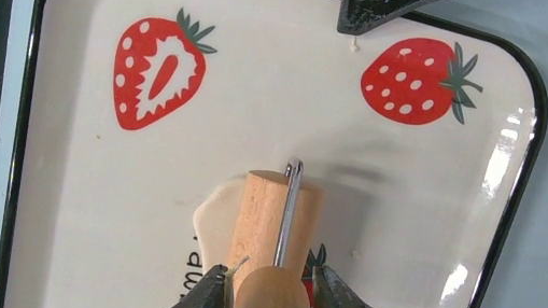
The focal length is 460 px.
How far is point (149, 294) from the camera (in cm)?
27.1
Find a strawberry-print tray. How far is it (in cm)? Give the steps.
Pixel: (198, 79)
Endpoints: (18, 142), (513, 212)
Size in pixels = sqrt((513 - 18)^2 + (212 - 142)^2) = 500 px
Physical size: about 26.6 cm
Distance = focal length * physical size / size in pixels = 460 * 26.6 / 500 = 24.5 cm
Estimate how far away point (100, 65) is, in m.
0.240
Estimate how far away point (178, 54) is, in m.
0.240
